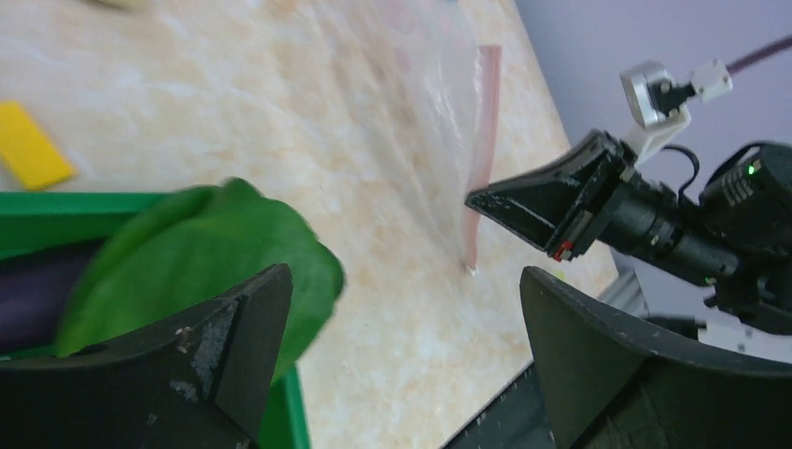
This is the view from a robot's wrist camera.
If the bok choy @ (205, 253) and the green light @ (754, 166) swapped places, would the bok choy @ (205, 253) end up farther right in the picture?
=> yes
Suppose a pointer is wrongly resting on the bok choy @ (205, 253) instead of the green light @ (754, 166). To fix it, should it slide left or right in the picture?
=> right
